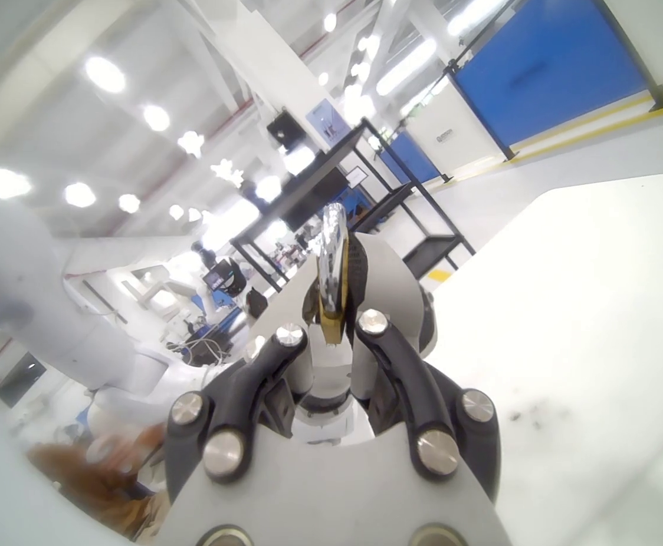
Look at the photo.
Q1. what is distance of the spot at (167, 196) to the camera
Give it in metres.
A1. 5.09

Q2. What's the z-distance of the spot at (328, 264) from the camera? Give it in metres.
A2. 0.13

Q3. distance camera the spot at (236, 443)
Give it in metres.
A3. 0.06

